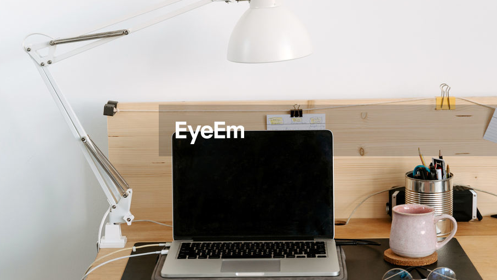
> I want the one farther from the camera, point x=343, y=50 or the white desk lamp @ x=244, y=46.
The farther one is point x=343, y=50.
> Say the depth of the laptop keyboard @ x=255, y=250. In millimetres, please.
The camera is 1532 millimetres from the laptop keyboard @ x=255, y=250.
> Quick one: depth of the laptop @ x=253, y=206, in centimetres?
About 160.4 centimetres from the camera.
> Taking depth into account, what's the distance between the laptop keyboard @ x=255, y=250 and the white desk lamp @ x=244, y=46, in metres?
They're about 0.381 metres apart.
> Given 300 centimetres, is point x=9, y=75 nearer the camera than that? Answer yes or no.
Yes
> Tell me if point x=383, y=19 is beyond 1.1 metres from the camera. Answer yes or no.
Yes
